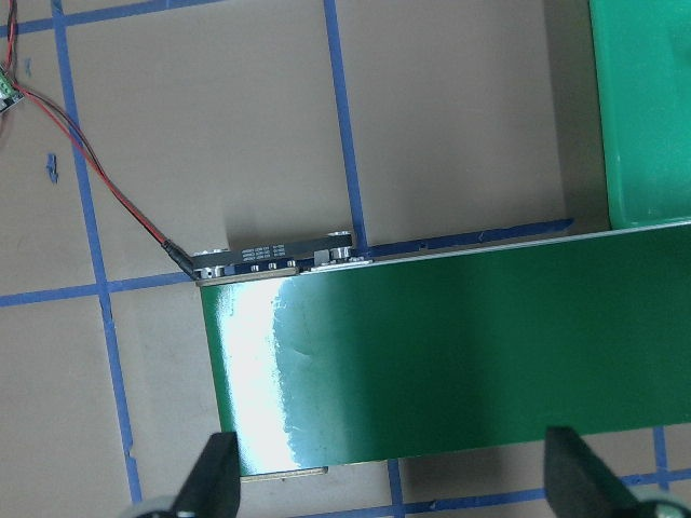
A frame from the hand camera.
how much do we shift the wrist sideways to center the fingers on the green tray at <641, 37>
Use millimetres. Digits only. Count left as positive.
-238
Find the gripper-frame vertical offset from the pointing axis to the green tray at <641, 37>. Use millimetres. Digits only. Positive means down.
-218
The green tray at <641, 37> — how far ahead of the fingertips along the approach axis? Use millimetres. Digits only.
297
